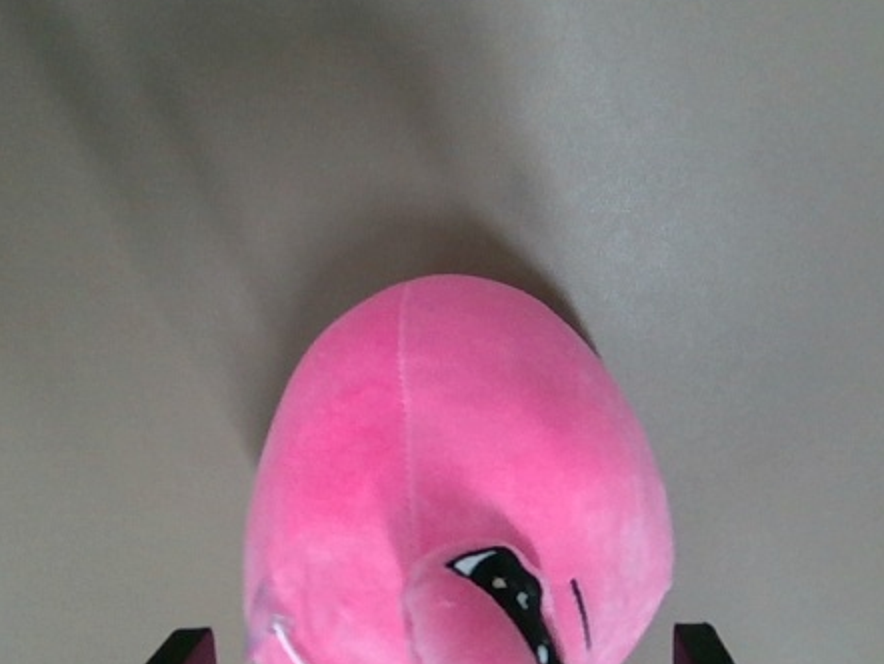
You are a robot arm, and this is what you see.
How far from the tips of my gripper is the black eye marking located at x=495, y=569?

4.2 cm

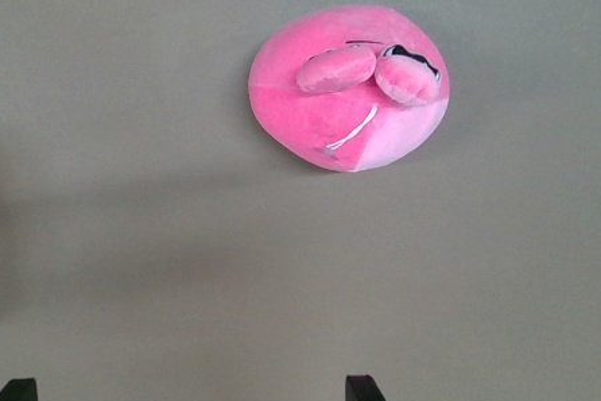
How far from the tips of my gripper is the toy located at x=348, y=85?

30.7 cm

